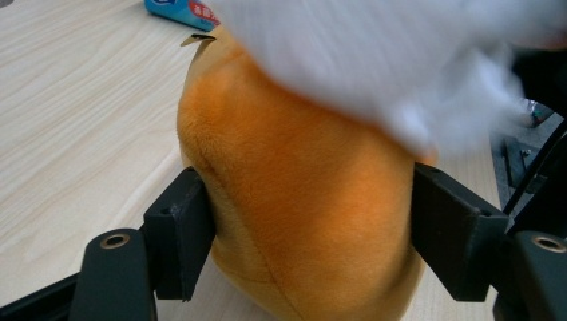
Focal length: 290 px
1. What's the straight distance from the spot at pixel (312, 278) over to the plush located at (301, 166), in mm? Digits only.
30
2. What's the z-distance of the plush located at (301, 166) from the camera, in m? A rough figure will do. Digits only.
0.07
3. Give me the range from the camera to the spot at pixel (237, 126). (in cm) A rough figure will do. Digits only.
7
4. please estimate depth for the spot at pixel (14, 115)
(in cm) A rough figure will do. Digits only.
20
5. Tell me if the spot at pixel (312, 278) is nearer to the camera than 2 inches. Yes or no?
no
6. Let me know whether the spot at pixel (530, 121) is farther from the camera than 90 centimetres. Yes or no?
yes
